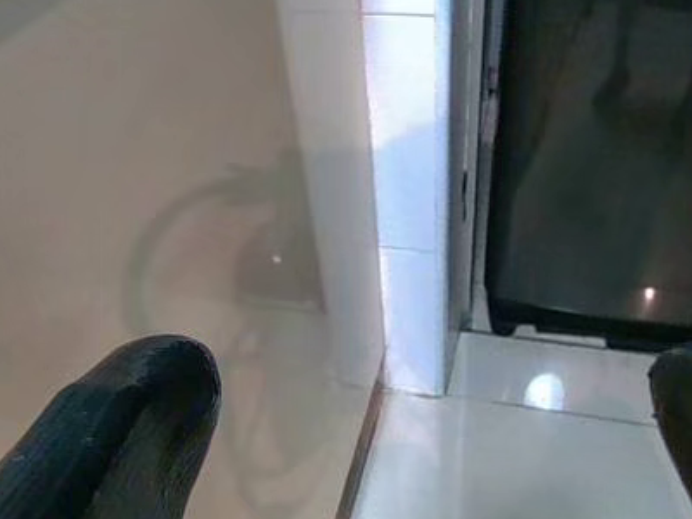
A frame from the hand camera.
Operator: Of the spot at (73, 443) and the spot at (589, 265), which one is farther from the camera?
Robot: spot at (589, 265)
Operator: Can you estimate how far the spot at (628, 353) is from the spot at (604, 71), in millimeters? Just the number.
Robot: 384
Operator: What's the distance between the spot at (99, 436) and the spot at (4, 75), in millimeters? Just the number.
Robot: 195
Operator: For this photo, is the spot at (521, 92) or the spot at (99, 436) closer to the camera?
Robot: spot at (99, 436)
Operator: I'd like the distance from the camera to the spot at (604, 71). Report lengths in millimeters. Just the number.
Robot: 830
Operator: Checking: how far is the spot at (628, 353) from my camera right now, in millimeters? Just the number.
Robot: 954
